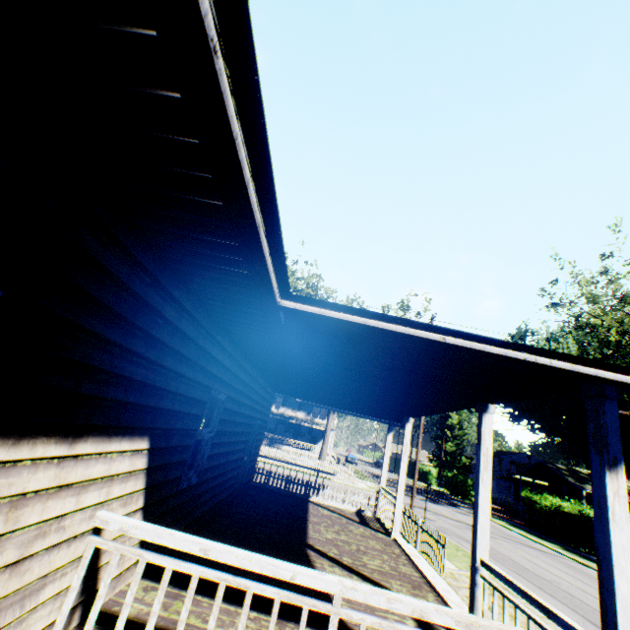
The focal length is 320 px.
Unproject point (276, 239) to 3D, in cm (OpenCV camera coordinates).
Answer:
(-28, -54, 228)

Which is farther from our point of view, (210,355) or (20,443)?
(210,355)

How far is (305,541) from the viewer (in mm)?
7113

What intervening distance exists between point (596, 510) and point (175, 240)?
483cm

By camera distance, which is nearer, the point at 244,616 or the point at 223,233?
the point at 223,233

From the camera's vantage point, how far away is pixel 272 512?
29.0 ft

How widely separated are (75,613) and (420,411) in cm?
774

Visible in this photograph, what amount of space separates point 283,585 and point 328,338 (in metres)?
4.00

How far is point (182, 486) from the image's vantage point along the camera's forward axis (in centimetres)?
507

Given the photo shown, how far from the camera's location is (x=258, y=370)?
863 cm

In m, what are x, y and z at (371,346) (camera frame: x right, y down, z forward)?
(0.76, 0.41, 4.21)

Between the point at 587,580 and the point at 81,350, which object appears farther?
the point at 587,580

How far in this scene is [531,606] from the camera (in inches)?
371

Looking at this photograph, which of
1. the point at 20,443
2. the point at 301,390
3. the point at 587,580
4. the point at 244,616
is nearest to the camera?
the point at 20,443

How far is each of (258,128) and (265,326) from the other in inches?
128

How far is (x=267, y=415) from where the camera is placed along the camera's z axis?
12.4 metres

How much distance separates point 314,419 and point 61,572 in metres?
46.4

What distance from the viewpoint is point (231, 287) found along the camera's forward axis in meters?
3.45

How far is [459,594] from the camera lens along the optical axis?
29.7 ft

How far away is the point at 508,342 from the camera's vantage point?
9.91ft

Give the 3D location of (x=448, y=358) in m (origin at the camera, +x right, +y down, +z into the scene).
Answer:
(1.68, 0.55, 3.96)

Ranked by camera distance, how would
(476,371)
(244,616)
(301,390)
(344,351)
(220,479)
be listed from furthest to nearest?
(301,390)
(220,479)
(344,351)
(476,371)
(244,616)

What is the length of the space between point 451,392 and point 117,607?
17.8ft
